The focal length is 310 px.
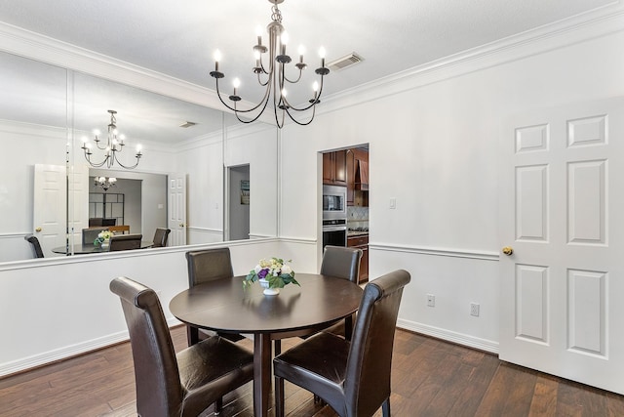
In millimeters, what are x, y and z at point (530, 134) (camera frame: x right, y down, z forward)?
(1717, -581, 2408)

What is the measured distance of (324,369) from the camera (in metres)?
1.56

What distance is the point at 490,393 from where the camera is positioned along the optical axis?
6.89ft

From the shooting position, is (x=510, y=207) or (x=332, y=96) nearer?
(x=510, y=207)

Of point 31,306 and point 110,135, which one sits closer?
point 31,306

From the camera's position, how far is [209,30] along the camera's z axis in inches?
93.5

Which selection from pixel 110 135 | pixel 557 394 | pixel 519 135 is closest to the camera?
pixel 557 394

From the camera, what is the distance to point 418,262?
3111mm

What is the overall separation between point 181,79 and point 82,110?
1.00 meters

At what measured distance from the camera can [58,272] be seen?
8.47ft

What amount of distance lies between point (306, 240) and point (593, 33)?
3.34m

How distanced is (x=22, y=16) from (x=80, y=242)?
1.76 meters

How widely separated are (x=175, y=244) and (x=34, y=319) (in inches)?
50.9

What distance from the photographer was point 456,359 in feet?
8.43

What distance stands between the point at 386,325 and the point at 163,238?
2725 millimetres

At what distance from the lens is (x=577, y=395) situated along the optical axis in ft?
6.82

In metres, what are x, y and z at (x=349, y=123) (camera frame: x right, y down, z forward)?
(0.45, -1.02, 3.68)

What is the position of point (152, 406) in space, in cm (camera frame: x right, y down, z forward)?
(-71, 89, 138)

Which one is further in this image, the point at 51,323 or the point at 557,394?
the point at 51,323

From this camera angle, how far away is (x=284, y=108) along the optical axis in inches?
84.4

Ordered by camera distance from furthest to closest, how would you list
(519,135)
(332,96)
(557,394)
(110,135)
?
(332,96), (110,135), (519,135), (557,394)

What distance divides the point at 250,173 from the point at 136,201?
153 cm

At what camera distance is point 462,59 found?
278cm
